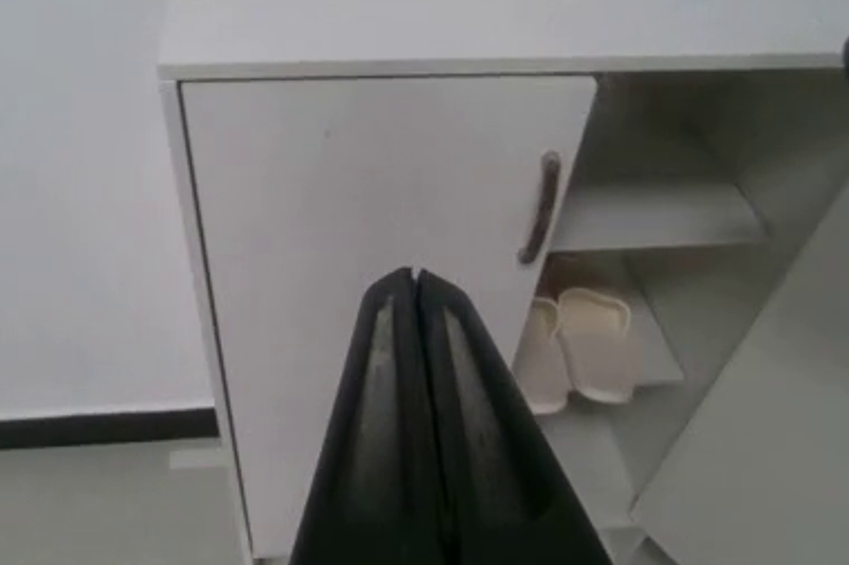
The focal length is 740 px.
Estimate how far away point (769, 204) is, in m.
0.633
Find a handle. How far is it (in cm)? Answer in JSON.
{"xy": [528, 253], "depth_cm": 49.7}
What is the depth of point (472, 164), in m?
0.444
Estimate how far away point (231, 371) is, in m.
0.566
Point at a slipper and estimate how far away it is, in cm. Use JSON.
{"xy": [593, 309], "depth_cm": 81.9}
